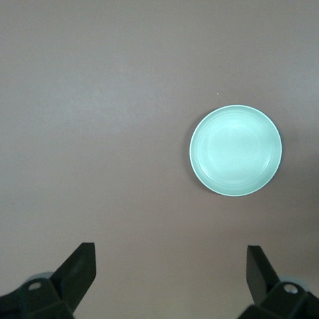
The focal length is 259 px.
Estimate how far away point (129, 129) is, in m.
0.540
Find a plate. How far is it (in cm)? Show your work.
Position in the image: (236, 151)
Opposite edges: (189, 150), (282, 150)
Span in the image = 282 - 189 = 93 px
Physical span ≈ 18.7 cm
Depth = focal length * physical span / span in the image = 259 * 18.7 / 93 = 52.1 cm
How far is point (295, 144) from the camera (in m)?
0.529
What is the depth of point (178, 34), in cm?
50.8
